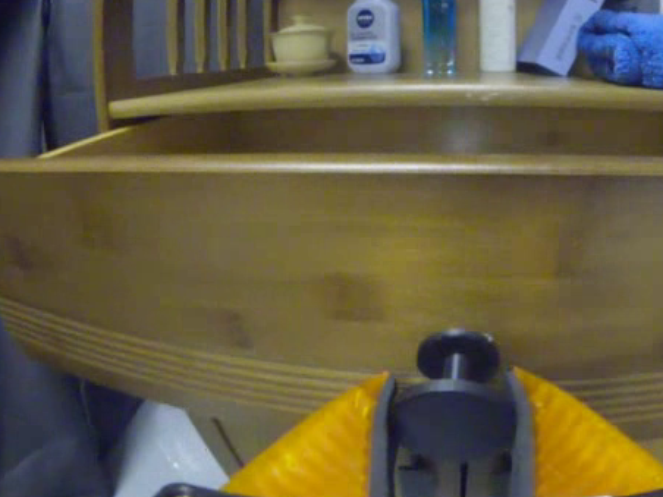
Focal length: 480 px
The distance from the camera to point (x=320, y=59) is 48.2 cm.
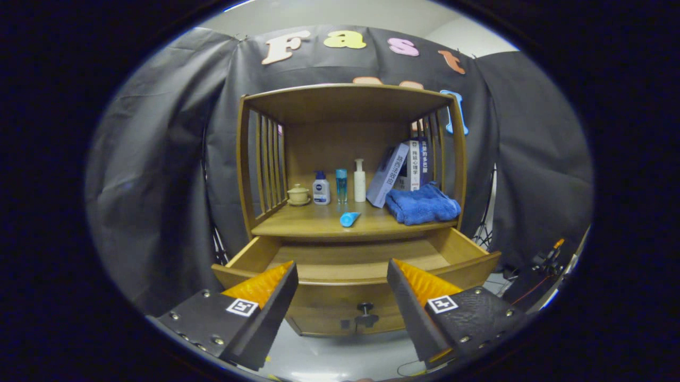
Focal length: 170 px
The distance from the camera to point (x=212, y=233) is 63.2 cm.
